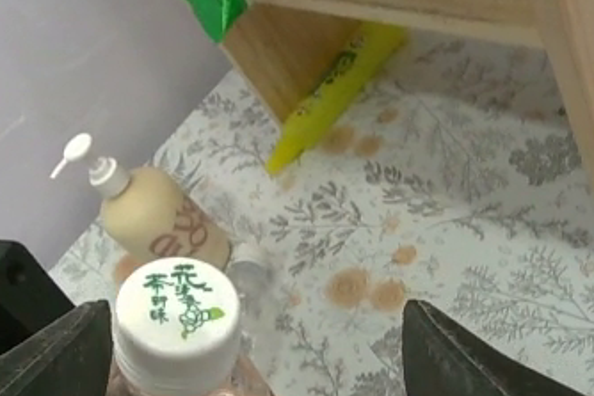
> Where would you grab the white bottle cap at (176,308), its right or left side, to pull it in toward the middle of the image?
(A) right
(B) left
A
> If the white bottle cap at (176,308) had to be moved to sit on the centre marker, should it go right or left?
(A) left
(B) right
B
